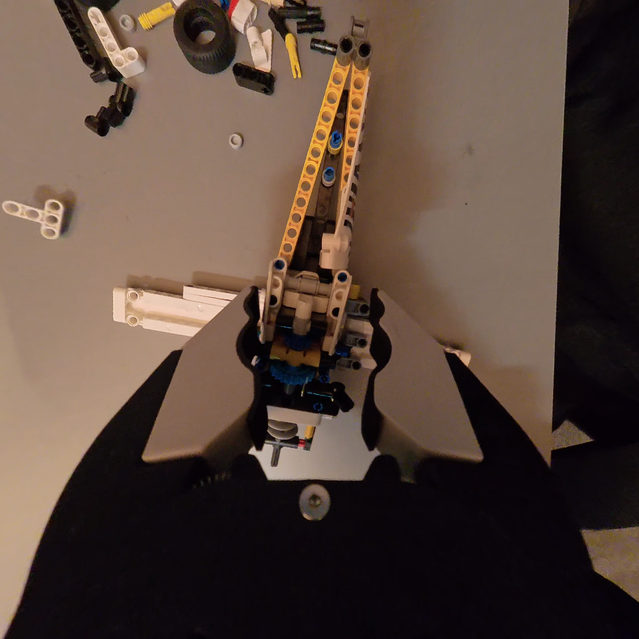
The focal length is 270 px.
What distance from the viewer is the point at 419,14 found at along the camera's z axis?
0.528 feet

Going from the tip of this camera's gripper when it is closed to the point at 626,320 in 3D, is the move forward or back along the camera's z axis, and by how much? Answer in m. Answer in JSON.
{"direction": "forward", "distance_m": 0.032}

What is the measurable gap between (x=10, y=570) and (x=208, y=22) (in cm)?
39.2

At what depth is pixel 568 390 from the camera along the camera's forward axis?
258mm

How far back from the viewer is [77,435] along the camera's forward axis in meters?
0.187

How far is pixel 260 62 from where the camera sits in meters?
0.157

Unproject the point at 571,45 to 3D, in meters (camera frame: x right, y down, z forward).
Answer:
(0.166, -0.180, 0.177)

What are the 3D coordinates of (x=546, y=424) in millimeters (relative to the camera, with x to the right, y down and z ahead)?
(173, 80, 204)

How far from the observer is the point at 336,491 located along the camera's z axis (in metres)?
0.052

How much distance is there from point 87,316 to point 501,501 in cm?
22.9

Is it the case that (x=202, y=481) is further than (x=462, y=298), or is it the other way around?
(x=462, y=298)

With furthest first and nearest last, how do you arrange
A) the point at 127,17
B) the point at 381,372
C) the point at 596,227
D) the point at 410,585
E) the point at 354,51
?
1. the point at 596,227
2. the point at 127,17
3. the point at 354,51
4. the point at 381,372
5. the point at 410,585

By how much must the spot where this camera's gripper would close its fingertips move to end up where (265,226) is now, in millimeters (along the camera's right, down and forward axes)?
(-35, -46, 22)

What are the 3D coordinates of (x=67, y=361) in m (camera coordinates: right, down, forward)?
(-0.169, 0.028, 0.180)

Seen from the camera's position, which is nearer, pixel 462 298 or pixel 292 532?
pixel 292 532

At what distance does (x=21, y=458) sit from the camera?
0.188 metres

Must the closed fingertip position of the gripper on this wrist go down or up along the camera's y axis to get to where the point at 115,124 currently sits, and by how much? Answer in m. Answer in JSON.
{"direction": "up", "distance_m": 0.101}

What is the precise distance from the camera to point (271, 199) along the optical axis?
172mm

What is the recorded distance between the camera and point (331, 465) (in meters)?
0.200

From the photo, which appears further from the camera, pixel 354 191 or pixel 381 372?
pixel 354 191

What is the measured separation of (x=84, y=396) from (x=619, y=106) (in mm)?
393

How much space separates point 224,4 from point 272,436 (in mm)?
245

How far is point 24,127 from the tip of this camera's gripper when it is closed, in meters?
0.202

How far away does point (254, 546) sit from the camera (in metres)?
0.045

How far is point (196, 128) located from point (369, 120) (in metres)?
0.107

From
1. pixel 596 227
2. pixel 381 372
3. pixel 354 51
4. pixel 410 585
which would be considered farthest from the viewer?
pixel 596 227

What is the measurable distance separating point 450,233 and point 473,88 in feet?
0.289
